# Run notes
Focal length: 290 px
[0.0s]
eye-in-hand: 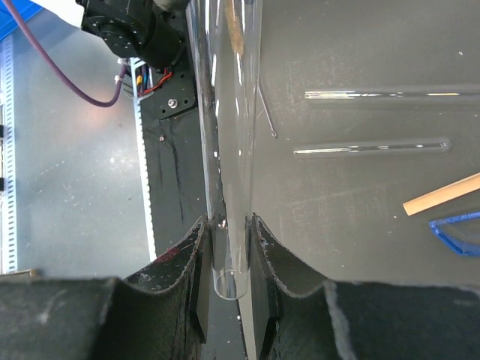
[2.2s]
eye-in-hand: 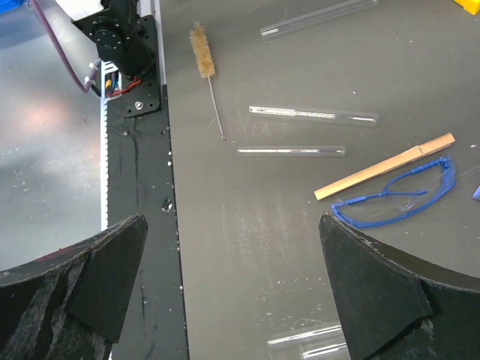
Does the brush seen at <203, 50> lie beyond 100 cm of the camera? no
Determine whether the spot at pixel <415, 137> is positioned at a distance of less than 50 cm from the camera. yes
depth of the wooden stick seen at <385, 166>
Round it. 37 cm
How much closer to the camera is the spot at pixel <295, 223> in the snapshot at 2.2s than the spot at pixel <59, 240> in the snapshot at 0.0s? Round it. 12 cm
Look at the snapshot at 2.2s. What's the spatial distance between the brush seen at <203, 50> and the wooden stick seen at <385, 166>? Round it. 33 cm
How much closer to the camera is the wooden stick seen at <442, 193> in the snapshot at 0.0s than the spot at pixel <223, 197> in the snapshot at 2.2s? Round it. 16 cm
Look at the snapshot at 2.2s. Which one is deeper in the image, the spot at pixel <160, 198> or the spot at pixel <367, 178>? the spot at pixel <160, 198>
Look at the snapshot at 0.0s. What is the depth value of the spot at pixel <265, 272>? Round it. 8 cm
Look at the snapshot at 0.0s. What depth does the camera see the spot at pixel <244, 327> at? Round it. 35 cm
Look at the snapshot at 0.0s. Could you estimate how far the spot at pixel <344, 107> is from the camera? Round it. 32 cm
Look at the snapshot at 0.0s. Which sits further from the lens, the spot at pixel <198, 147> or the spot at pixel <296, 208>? the spot at pixel <198, 147>
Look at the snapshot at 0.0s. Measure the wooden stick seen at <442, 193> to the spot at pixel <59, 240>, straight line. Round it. 57 cm
